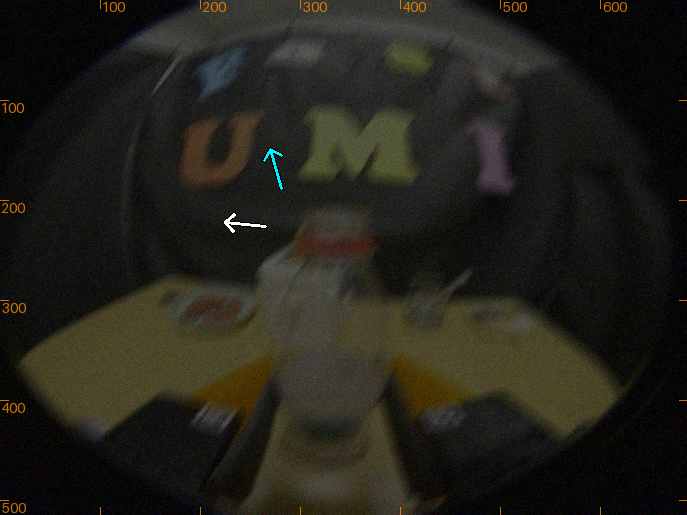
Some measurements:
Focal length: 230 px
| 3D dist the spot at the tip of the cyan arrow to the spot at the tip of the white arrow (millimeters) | 300 |
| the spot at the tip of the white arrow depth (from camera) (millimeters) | 665 |
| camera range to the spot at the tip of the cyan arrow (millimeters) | 631 |
